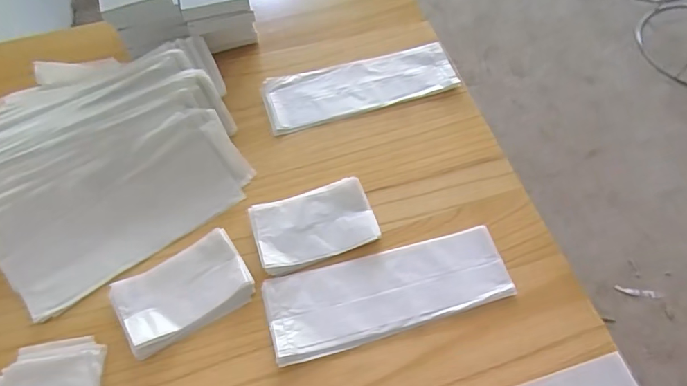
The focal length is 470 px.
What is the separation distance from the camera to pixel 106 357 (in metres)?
0.453

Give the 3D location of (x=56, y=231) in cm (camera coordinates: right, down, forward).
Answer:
(-30.4, 4.1, 49.4)

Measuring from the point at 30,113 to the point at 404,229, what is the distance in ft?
1.423

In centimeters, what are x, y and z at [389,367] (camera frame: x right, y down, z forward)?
(4.3, 16.4, 43.8)

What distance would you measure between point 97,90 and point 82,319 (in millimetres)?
249

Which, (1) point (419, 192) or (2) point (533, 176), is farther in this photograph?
(2) point (533, 176)

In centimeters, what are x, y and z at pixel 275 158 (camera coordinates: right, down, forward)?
(-8.3, -4.2, 56.6)

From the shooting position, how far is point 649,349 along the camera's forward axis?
2.924 ft

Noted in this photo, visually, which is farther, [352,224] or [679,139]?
[679,139]

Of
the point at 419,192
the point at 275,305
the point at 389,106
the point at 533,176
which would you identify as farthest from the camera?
the point at 533,176

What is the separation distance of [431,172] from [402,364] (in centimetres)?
21.8

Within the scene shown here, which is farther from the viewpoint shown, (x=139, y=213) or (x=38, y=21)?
(x=38, y=21)

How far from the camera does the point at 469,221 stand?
1.679 feet

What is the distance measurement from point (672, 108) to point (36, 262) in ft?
4.342

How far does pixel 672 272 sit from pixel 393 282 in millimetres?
774

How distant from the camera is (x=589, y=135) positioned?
44.17 inches

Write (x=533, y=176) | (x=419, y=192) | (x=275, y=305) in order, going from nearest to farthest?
(x=275, y=305) → (x=419, y=192) → (x=533, y=176)

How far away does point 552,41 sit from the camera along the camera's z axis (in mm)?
1264

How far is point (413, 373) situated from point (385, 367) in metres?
0.026

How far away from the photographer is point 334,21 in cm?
69.5

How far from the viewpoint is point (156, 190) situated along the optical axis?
0.525 metres

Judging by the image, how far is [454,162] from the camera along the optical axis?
54.8cm

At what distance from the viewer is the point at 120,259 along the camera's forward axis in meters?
0.511
